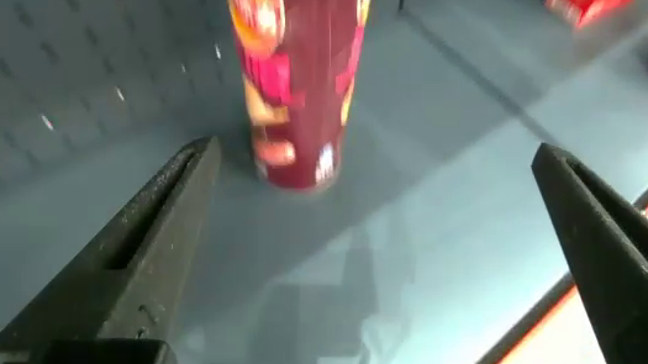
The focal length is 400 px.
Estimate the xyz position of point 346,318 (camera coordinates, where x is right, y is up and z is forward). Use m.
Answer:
(0.013, -0.083, 0.248)

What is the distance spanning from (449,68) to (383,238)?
0.586 ft

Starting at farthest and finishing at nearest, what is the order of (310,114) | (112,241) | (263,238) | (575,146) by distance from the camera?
(575,146), (263,238), (310,114), (112,241)

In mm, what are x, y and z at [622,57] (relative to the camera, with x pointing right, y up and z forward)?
(295, 123, 389)

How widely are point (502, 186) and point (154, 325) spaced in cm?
27.6

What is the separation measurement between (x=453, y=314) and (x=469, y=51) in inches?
9.54

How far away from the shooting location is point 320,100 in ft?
0.684

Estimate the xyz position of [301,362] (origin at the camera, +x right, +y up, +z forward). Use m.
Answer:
(-0.013, -0.102, 0.235)

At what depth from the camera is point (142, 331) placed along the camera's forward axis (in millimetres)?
82

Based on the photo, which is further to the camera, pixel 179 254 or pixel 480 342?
pixel 480 342

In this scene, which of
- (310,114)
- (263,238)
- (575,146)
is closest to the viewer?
(310,114)

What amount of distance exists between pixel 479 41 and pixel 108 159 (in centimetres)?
33.1

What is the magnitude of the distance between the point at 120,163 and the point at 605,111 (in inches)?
15.65

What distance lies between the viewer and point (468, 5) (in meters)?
0.402

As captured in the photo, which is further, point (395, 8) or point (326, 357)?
point (395, 8)

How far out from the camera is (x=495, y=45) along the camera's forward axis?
15.00 inches

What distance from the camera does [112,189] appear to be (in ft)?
0.919

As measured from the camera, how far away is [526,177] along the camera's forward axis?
0.310 meters

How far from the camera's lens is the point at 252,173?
0.291 meters

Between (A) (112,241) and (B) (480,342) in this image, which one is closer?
(A) (112,241)

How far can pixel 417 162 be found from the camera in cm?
30.8

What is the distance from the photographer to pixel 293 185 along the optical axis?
0.929ft

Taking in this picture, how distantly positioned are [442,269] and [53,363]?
237 mm
